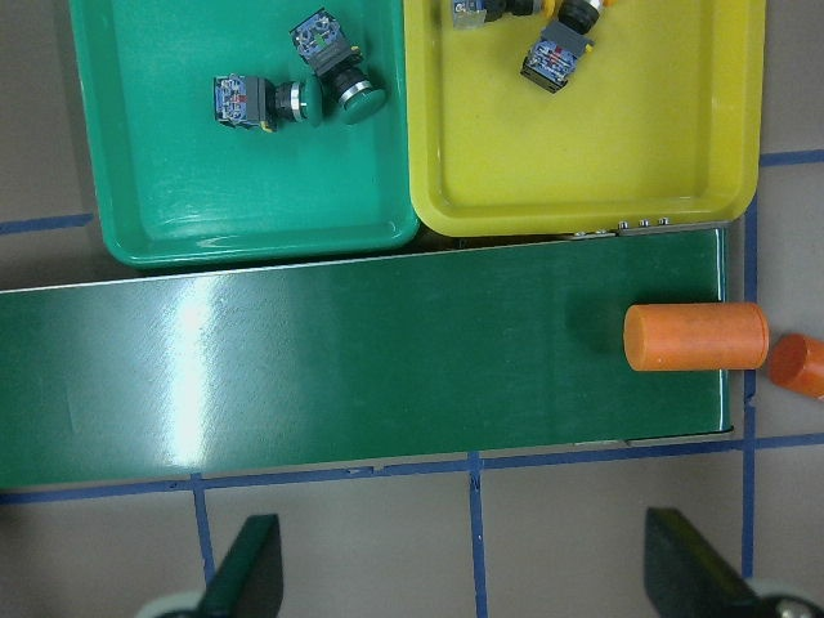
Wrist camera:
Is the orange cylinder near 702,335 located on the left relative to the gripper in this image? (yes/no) no
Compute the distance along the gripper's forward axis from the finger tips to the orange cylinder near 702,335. 9.5 in
